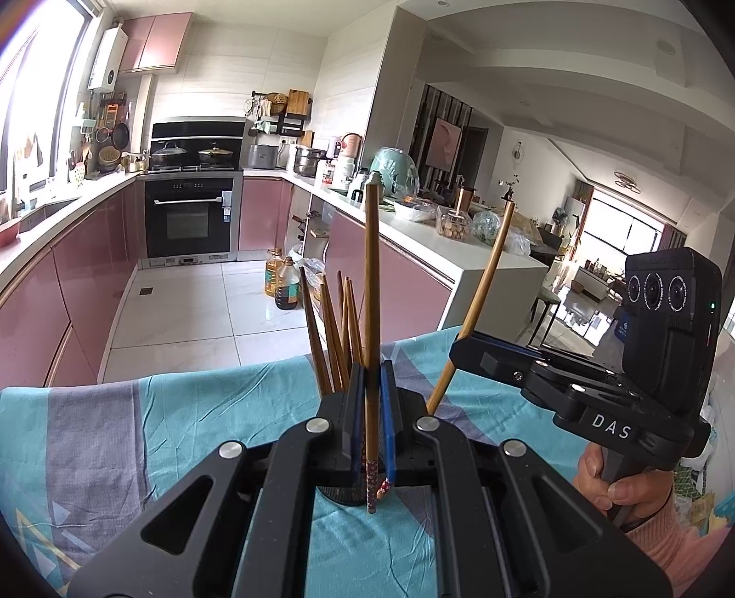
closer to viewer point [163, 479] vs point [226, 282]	Point [163, 479]
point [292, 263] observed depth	1.69 m
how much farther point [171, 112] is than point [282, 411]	1.26 m
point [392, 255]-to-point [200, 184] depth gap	0.73 m
